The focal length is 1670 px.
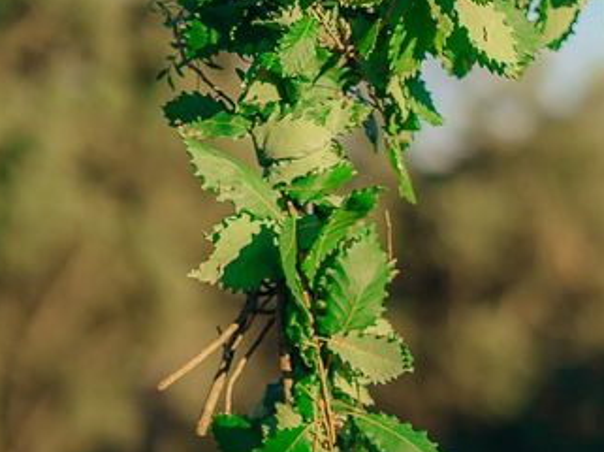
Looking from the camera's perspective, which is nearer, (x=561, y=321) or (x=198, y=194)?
(x=198, y=194)

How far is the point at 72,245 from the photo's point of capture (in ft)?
81.0

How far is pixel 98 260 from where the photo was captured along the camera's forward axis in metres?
24.8

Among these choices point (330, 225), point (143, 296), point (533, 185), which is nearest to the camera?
point (330, 225)

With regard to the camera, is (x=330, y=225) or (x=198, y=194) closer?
(x=330, y=225)

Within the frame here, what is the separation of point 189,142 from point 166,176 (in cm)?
2140

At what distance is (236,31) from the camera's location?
3144 mm

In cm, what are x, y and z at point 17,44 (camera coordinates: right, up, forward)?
(-377, 241, 2239)

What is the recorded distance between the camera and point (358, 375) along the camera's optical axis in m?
3.03

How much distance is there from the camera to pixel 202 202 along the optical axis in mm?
25144

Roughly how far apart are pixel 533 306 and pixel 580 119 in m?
3.66

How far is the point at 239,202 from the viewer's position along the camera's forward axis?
2942 mm

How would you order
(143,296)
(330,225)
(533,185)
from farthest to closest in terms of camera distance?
(533,185) → (143,296) → (330,225)

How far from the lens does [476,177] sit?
3095 cm

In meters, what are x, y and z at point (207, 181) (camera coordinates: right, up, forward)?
(-0.16, 0.08, 2.92)

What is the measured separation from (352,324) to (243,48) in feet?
1.88

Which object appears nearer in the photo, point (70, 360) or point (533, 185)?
point (70, 360)

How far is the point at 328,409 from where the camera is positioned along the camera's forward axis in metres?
2.96

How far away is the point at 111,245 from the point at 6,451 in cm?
601

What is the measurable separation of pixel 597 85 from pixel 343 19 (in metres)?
27.7

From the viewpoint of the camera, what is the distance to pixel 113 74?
22181mm

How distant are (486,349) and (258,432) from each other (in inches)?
1082

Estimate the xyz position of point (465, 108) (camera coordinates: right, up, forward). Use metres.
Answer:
(3.02, 2.17, 30.79)
